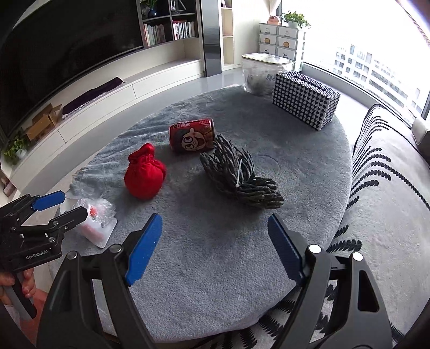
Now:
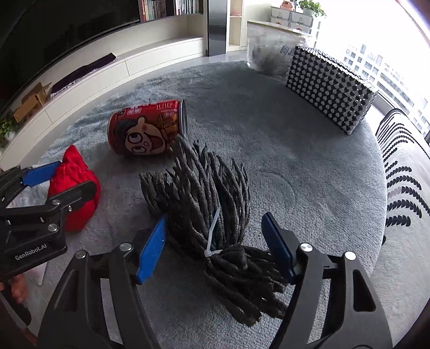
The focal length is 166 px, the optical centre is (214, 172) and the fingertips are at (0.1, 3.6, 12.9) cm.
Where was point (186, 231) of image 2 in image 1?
[226, 174]
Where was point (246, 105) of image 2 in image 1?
[246, 119]
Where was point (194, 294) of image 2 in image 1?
[231, 217]
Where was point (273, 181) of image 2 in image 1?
[266, 159]
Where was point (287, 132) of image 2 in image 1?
[273, 133]
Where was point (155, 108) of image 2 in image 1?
[198, 123]
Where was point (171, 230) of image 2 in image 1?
[218, 176]
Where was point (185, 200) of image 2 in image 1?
[225, 161]
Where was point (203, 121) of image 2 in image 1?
[221, 131]
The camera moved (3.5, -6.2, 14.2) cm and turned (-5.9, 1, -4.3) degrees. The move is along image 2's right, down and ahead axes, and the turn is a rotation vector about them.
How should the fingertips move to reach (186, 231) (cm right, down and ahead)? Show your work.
Same point in image 1: (226, 174)
Lens distortion: small
With the camera's turn undone = (226, 174) rotated by (5.9, -1, 4.3) degrees = (224, 158)
Disparity in y = 158 − 231 = -73 px
Pixels from centre = 158 − 172 = -14 px
Depth = (focal length × move down − pixels from centre × move ahead) ÷ disparity = (166 × (-6.2) − (-14) × 14.2) ÷ (-73) = (-1029.2 − (-198.8)) ÷ (-73) = -830.4 ÷ (-73) = 11.4 cm
Right of the camera ≈ -2.0 cm
Down from the camera ≈ 4.2 cm
From the fingertips = (right, down, depth) − fingertips = (-2.0, 4.2, 11.4) − (0.1, 3.6, 12.9) = (-2.1, 0.6, -1.5) cm
Would closing now pinch that exact spot? maybe
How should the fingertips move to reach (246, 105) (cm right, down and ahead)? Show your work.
Same point in image 1: (246, 119)
Lens distortion: small
With the camera's turn undone = (246, 119) rotated by (5.9, -1, 4.3) degrees = (249, 102)
Disparity in x = 249 − 246 = 3 px, too small to triangulate
Depth ≈ 25.6 cm
Right of the camera ≈ 5.3 cm
Down from the camera ≈ -11.3 cm
From the fingertips = (right, down, depth) − fingertips = (5.3, -11.3, 25.6) − (0.1, 3.6, 12.9) = (5.2, -14.9, 12.7) cm
Would closing now pinch that exact spot? no
